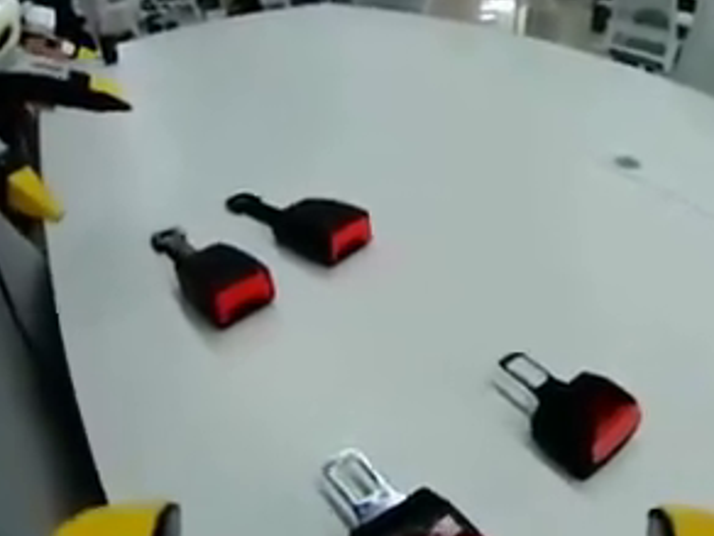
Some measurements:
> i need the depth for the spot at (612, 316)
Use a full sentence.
Measured from the camera, the spot at (612, 316) is 34.5 cm away.
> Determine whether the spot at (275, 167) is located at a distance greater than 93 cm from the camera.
nope
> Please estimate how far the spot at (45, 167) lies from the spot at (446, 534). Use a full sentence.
The distance of the spot at (45, 167) from the spot at (446, 534) is about 68.8 cm.
